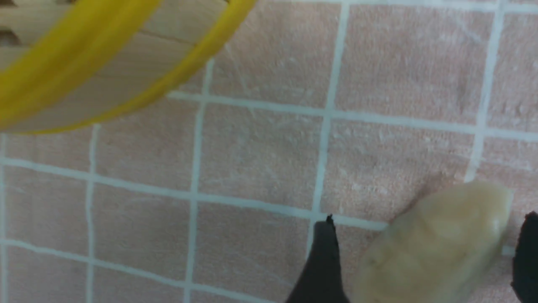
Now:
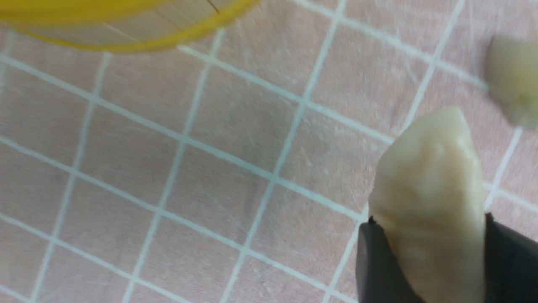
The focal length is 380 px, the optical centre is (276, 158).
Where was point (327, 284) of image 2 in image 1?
out of view
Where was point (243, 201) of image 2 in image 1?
[289, 253]
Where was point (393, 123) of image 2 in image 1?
[464, 104]
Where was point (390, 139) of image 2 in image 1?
[465, 127]
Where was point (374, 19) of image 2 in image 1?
out of view
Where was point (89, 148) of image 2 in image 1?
[102, 233]
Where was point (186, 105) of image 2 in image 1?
[186, 157]
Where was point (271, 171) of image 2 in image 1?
[312, 209]
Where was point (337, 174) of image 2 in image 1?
[401, 190]
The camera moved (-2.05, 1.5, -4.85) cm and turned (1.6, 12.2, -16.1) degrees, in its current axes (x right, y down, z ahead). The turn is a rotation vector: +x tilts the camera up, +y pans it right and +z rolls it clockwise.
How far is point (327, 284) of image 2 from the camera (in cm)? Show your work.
Same point in image 1: out of view, so can't triangulate
Depth ≈ 19.7 cm
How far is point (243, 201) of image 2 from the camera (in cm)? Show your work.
Same point in image 1: (289, 253)
Lens distortion: small
With the camera's turn undone = (289, 253) rotated by (-1.6, -12.2, 16.1) degrees = (179, 255)
Disparity in x = 179 − 243 = -64 px
Pixels from centre = 179 − 276 = -97 px
Depth = (focal length × move right − pixels from centre × move ahead) ÷ disparity = (380 × (-2.05) − (-97) × (-4.85)) ÷ (-64) = (-779 − 470.45) ÷ (-64) = -1249.45 ÷ (-64) = 19.5 cm
